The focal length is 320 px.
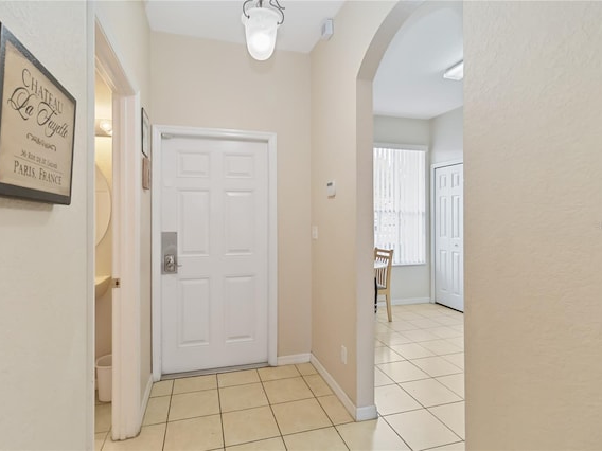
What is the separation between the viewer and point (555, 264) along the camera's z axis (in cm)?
87

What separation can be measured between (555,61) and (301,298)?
7.95ft

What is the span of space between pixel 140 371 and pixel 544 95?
2.40 m

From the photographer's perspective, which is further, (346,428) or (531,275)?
(346,428)

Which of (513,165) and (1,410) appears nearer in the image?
(1,410)

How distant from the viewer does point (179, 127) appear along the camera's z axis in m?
2.60

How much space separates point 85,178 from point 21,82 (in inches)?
18.6

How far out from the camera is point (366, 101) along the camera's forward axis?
2.11 metres

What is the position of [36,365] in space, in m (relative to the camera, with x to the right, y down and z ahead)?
(-0.65, 0.34, 0.76)

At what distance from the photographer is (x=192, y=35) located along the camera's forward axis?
8.67 ft

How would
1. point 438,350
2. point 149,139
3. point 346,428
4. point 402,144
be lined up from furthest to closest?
point 402,144, point 438,350, point 149,139, point 346,428

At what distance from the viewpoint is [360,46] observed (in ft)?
6.66

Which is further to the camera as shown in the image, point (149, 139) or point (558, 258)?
point (149, 139)

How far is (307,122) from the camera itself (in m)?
2.93

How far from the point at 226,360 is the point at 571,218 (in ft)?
8.69

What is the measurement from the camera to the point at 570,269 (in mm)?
839

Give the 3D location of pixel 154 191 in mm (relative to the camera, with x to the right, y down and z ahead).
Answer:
(-1182, -276, 2539)

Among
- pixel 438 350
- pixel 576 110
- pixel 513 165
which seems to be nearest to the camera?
pixel 576 110

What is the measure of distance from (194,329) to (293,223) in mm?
1248

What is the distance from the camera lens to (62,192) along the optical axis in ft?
2.73

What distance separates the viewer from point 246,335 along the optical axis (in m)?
2.83

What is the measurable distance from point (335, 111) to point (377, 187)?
99.2 inches

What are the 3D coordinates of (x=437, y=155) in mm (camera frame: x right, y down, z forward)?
(2040, -1058, 4848)
